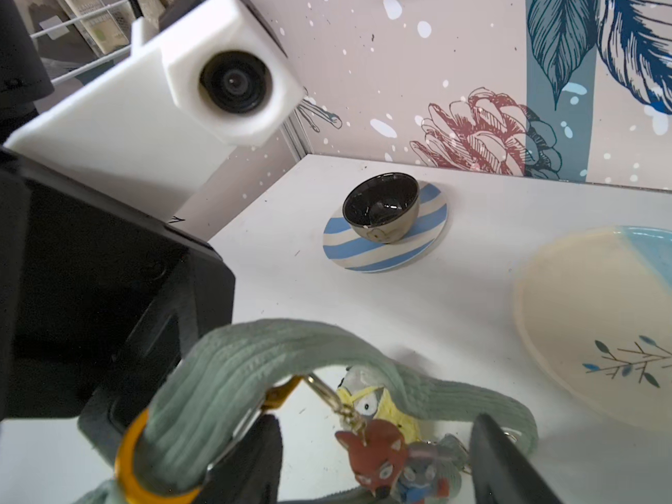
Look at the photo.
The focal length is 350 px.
the spot at pixel (x=520, y=161) range from camera = 52.1 cm
the spot at pixel (x=532, y=71) camera distance = 44.4 cm
measured depth of the spot at pixel (x=593, y=44) = 38.1 cm
point-to-point distance the spot at pixel (x=587, y=98)–the spot at pixel (x=614, y=133) = 5.7 cm
depth to the spot at pixel (x=587, y=98) = 41.7 cm
